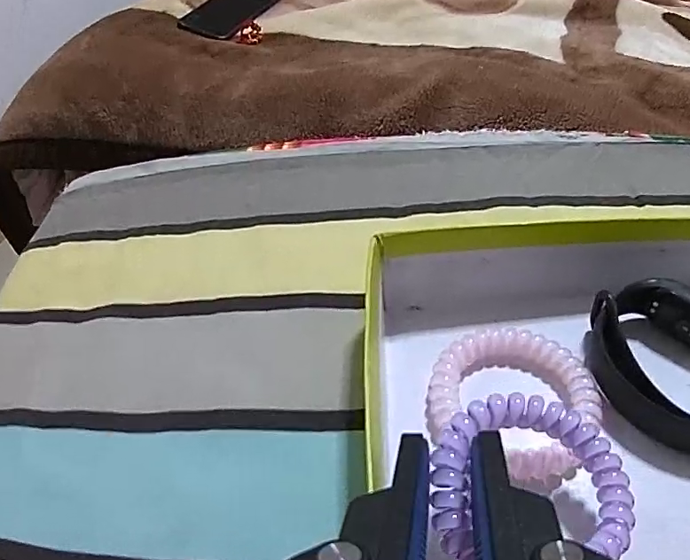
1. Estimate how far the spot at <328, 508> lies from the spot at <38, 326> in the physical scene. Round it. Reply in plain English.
Best guess: 15 cm.
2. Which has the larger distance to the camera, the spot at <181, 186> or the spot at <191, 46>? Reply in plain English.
I'd go with the spot at <191, 46>.
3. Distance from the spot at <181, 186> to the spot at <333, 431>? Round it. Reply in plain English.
17 cm or so.
